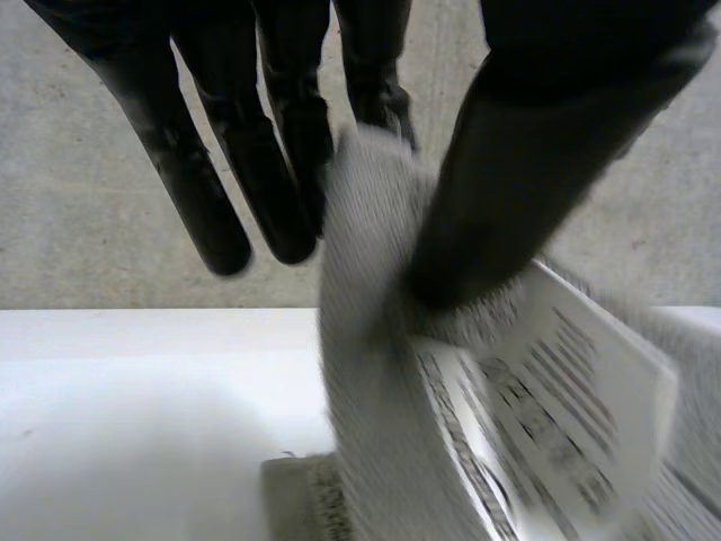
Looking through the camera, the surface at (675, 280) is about 31.1 in away.
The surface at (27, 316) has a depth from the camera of 15.6 in.
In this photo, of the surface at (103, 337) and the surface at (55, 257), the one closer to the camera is the surface at (103, 337).
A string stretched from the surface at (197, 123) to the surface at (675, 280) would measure 32.5 in.
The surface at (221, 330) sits 15.9 in from the camera.
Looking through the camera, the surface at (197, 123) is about 17.8 in away.
